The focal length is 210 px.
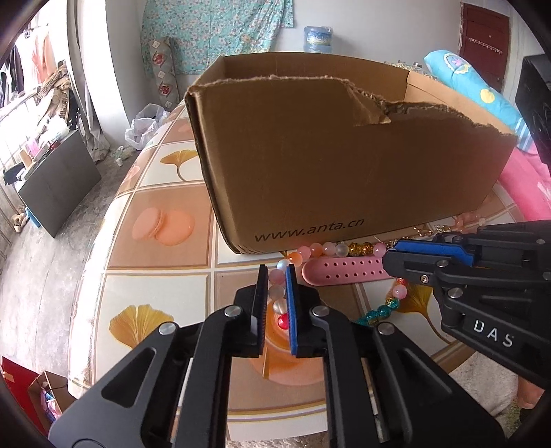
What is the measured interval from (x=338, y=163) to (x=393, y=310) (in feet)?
0.382

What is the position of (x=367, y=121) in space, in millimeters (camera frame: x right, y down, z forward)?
(44, -48, 89)

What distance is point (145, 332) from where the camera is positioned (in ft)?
0.390

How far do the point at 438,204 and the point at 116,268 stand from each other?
0.315 metres

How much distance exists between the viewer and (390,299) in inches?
5.32

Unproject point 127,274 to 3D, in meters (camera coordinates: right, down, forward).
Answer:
(-0.131, 0.047, 0.147)

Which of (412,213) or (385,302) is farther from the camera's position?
(412,213)

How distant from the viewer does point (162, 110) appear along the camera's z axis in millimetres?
1306

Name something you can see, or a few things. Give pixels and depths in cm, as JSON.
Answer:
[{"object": "patterned round table", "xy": [155, 276], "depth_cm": 14.9}, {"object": "torn cardboard box", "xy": [344, 155], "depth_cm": 10.3}]

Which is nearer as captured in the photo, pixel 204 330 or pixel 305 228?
pixel 204 330

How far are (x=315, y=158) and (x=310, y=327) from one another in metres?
0.079

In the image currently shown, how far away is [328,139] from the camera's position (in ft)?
0.309

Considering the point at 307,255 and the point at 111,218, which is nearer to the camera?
the point at 307,255

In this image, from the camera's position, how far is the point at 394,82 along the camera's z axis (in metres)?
0.260

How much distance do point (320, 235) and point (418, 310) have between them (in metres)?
0.104

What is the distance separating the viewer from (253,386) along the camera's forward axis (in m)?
0.102

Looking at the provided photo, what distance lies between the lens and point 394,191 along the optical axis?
0.443 ft

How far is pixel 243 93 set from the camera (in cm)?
7.3
